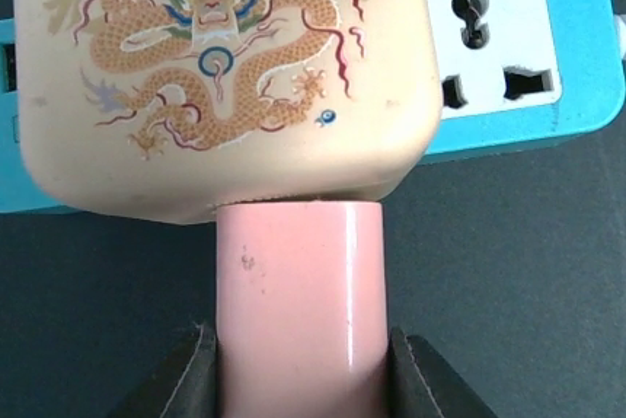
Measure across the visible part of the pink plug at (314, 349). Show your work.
Real size ≈ 2.3 cm
Endpoints: (220, 351), (386, 348)
Apparent size = √((386 - 220)² + (351 - 348)²) = 166 px
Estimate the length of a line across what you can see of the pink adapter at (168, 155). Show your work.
Real size ≈ 4.8 cm
Endpoints: (25, 161), (425, 147)
Apparent size = √((425 - 25)² + (161 - 147)²) = 400 px
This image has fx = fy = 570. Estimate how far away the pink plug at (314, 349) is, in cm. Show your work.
Depth = focal length × real size / apparent size = 570 × 2.3 / 166 = 7.9 cm
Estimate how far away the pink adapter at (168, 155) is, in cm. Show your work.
Depth = focal length × real size / apparent size = 570 × 4.8 / 400 = 6.8 cm
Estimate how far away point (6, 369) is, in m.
0.17
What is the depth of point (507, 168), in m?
0.16
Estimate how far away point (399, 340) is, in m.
0.09
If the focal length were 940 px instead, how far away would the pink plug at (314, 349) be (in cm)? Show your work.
Depth = focal length × real size / apparent size = 940 × 2.3 / 166 = 13.0 cm
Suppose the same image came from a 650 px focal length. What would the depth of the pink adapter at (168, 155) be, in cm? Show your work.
Depth = focal length × real size / apparent size = 650 × 4.8 / 400 = 7.8 cm
